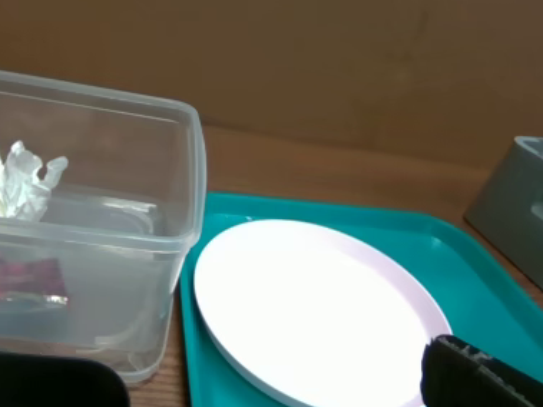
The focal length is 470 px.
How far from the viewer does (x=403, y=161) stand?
0.676 m

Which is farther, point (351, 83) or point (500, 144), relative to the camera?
point (500, 144)

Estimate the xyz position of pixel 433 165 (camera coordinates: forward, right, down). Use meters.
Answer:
(0.688, 0.223, -0.054)

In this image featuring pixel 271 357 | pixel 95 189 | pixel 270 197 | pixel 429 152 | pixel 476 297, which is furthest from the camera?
pixel 429 152

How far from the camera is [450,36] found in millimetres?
612

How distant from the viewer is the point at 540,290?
18.54 inches

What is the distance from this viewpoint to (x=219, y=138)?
584mm

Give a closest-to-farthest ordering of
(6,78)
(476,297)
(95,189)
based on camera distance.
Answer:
1. (6,78)
2. (95,189)
3. (476,297)

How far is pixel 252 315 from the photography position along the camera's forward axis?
328 mm

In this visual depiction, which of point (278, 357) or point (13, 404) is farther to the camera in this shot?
point (278, 357)

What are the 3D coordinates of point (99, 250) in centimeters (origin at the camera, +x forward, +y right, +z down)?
(21.6, -8.3, 2.3)

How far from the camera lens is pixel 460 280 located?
1.477 ft

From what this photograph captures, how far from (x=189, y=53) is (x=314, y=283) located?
333mm

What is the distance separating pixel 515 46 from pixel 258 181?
38.9 centimetres

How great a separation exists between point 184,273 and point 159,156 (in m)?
0.103

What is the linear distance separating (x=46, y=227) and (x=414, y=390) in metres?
0.243

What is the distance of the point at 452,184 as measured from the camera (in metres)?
0.649

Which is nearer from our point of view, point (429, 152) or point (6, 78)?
point (6, 78)

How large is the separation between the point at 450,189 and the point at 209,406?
1.523 ft

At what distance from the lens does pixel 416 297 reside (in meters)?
0.379

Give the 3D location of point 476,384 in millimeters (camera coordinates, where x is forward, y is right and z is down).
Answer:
(85, 34, 31)

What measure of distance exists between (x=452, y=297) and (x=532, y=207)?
137 mm

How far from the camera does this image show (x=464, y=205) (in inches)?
23.61
